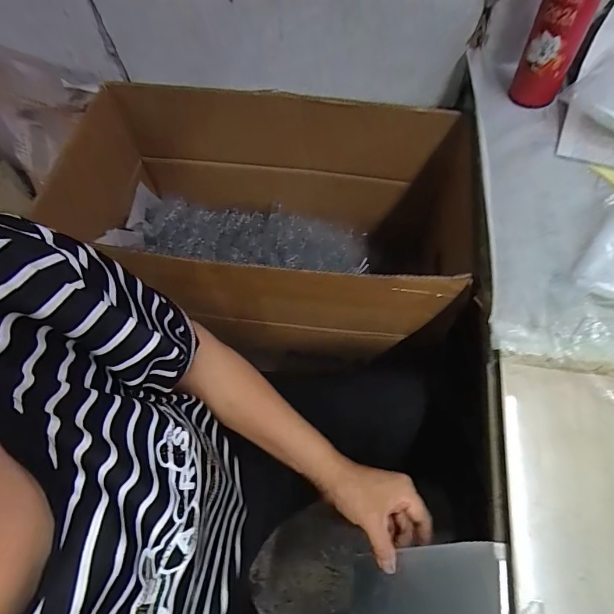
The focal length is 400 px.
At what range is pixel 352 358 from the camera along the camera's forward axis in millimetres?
705

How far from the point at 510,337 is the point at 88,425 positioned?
0.397m

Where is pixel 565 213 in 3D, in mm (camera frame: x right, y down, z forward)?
(317, -114, 490)

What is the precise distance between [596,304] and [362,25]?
58.2 cm

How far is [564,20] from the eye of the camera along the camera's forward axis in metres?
0.512

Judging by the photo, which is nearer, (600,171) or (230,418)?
(230,418)

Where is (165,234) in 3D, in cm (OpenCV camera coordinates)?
(-29.1, -15.0, 84.1)

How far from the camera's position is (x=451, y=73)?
72.6 centimetres

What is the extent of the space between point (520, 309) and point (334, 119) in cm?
42.9

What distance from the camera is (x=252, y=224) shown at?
86.0cm

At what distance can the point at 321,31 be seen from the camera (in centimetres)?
69.5

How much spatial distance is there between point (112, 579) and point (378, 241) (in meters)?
0.781

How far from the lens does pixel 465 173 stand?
720 millimetres

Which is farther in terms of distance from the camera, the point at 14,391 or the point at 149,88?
the point at 149,88

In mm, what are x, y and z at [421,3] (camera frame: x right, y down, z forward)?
(180, -476, 640)

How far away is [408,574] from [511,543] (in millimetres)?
102

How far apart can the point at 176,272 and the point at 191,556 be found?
340mm

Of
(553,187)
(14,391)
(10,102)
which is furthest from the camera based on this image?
(10,102)

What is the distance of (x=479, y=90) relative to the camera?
667mm

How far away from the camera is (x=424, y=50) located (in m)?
0.719

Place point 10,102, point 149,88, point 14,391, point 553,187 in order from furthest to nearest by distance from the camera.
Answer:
point 10,102 > point 149,88 > point 553,187 > point 14,391

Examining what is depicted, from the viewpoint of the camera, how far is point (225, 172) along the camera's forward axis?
819 millimetres

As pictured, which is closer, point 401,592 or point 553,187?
point 401,592
